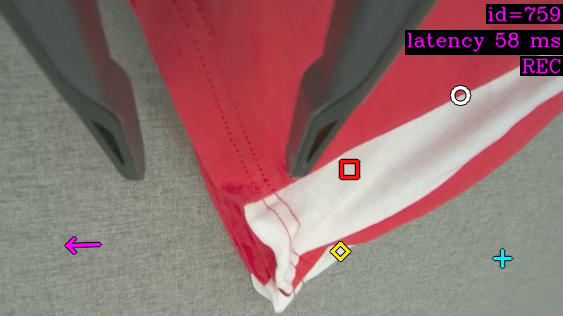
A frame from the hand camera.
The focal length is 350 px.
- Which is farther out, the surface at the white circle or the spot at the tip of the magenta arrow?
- The surface at the white circle
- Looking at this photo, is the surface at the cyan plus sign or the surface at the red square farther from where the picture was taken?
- The surface at the cyan plus sign
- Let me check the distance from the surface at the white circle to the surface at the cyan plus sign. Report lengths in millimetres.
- About 137 millimeters
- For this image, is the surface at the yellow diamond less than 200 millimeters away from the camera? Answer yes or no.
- Yes
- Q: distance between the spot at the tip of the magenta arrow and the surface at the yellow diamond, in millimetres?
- About 114 millimeters
